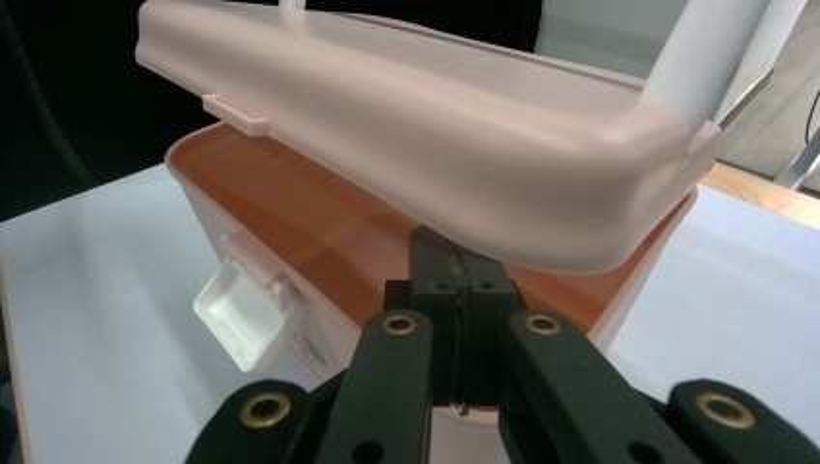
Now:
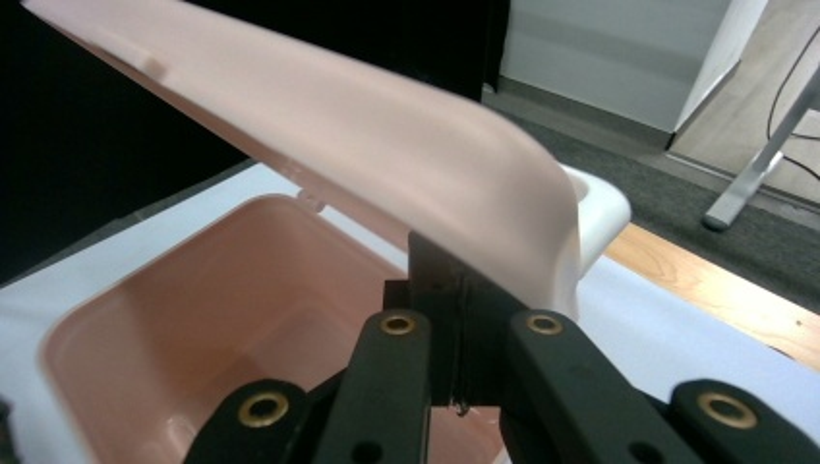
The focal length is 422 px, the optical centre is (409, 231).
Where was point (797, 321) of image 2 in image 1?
out of view
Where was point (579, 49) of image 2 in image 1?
[611, 52]
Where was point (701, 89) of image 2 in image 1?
[735, 93]
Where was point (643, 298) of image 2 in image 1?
[732, 212]
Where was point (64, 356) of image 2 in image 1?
[190, 173]
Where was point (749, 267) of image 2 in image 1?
hidden
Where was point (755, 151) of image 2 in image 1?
[792, 155]
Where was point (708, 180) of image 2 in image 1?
hidden
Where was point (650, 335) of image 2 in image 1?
[746, 241]
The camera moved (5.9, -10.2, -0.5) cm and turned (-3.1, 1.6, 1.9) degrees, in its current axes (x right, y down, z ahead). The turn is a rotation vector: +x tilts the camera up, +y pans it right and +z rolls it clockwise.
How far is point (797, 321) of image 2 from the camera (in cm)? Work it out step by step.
Match in image 1: out of view, so can't triangulate
Estimated depth ≈ 36.1 cm
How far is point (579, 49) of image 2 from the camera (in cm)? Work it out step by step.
Match in image 1: (611, 52)
Lens distortion: small
Without the rotation = (611, 52) rotated by (3.1, -1.6, -1.9) degrees = (595, 20)
Shift in y = 20 − 49 = -29 px
Pixels from centre = 20 − 231 = -211 px
Depth = (focal length × move down − pixels from centre × move ahead) / shift = (422 × (-10.2) − (-211) × (-0.5)) / (-29) = (-4304.4 − 105.5) / (-29) = -4409.9 / (-29) = 152.1 cm
